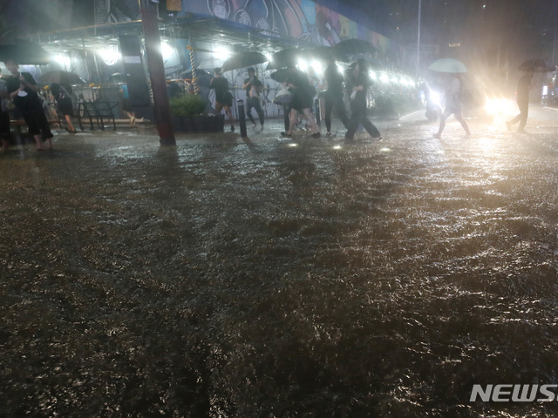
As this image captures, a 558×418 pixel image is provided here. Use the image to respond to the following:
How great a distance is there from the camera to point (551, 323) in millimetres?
1646

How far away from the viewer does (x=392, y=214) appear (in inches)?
128

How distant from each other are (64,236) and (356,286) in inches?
87.9

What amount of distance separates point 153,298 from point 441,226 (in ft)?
6.88

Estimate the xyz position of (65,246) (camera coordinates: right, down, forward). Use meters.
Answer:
(-1.50, 0.26, 2.76)

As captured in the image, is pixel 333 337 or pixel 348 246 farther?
pixel 348 246

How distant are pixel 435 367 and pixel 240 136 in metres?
9.79

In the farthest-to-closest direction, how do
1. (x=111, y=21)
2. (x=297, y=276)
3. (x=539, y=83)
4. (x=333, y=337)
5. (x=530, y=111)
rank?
(x=539, y=83) > (x=530, y=111) > (x=111, y=21) > (x=297, y=276) > (x=333, y=337)

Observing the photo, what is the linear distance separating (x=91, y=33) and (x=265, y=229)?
682 inches

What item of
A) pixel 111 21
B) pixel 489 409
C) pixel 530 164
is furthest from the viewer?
pixel 111 21

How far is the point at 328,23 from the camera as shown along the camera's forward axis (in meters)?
29.3

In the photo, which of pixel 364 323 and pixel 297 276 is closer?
pixel 364 323

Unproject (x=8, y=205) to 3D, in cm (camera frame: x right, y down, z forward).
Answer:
(-269, -3, 391)

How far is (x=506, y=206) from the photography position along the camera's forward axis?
11.1 feet

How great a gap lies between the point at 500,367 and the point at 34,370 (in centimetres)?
173

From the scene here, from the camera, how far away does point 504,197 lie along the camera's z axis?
370 centimetres

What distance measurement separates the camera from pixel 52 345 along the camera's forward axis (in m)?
1.63

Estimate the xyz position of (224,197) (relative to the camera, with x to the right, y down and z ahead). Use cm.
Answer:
(-56, -12, 401)

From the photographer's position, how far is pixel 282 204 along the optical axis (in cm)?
367

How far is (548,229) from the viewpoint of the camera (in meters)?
2.77

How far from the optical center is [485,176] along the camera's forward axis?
185 inches

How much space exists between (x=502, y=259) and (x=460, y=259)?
0.24m

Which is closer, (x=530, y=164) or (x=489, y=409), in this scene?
(x=489, y=409)
